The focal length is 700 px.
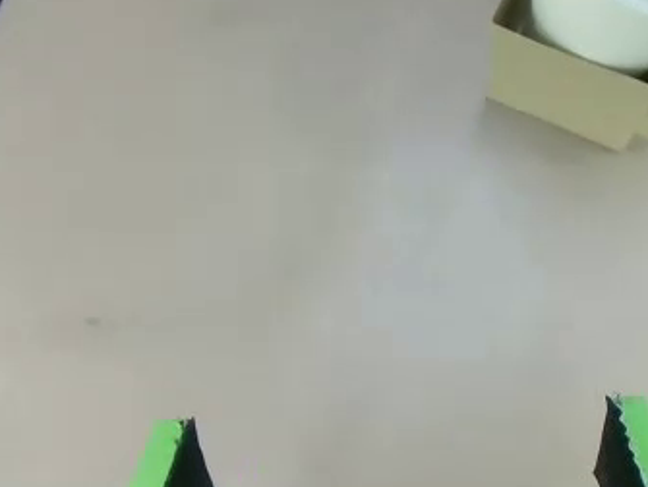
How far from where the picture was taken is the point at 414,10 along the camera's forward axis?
39.8cm

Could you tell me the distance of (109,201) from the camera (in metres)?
0.417

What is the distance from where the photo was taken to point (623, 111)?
0.311m

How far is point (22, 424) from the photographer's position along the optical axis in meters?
0.406

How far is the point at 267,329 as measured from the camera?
0.384 metres

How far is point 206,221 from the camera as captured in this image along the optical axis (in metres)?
0.402

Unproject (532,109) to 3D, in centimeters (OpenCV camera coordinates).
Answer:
(11.2, -7.3, 36.2)

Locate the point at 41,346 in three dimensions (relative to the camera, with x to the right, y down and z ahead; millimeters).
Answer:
(-177, 64, 411)

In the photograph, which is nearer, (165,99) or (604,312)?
(604,312)

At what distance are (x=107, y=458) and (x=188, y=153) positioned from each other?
0.615ft

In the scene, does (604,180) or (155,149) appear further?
(155,149)

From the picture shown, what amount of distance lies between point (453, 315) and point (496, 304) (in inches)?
0.92

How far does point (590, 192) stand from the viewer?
36.1 centimetres

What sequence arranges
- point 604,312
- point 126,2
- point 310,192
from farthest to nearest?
point 126,2 → point 310,192 → point 604,312

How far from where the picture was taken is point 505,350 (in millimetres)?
357

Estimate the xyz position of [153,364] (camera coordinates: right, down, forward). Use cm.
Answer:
(-9.9, 6.9, 39.4)

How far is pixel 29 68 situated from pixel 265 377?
0.267m

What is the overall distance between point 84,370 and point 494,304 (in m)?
0.242

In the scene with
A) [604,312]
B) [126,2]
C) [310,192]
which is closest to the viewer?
[604,312]

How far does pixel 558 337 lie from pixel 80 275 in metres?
0.280

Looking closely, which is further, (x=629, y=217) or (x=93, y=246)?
(x=93, y=246)

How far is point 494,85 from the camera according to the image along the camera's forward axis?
0.356 meters

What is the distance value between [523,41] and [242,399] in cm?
23.7
